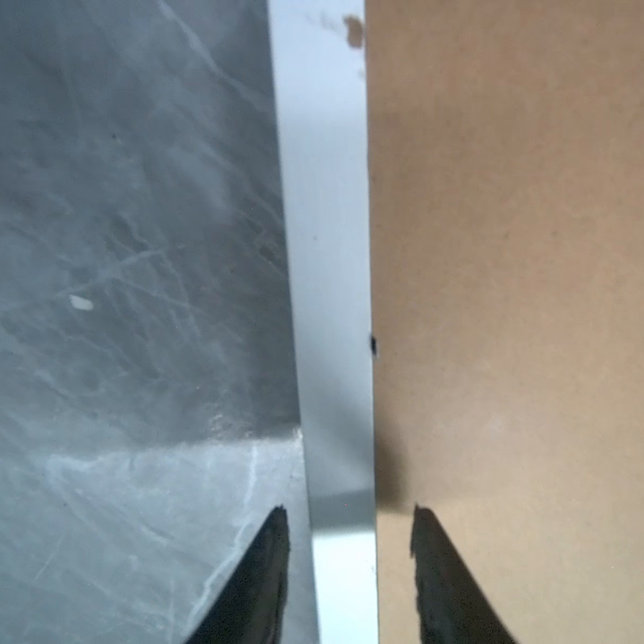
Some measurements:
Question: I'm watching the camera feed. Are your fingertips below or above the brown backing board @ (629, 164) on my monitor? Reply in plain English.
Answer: The fingertips appear below the brown backing board @ (629, 164) in the image.

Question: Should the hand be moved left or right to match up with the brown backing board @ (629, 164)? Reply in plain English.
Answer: Relative to the gripper, the brown backing board @ (629, 164) is on the right.

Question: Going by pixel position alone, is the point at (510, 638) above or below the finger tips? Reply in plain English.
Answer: In the image, the point at (510, 638) is below the finger tips.

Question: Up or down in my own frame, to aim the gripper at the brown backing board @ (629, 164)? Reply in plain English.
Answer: In gripper coordinates, the vertical direction toward the brown backing board @ (629, 164) is up.

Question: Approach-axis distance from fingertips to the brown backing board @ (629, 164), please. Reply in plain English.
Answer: The forward offset of the brown backing board @ (629, 164) from the gripper's fingertips along the gripper's axis is 2.8 cm.

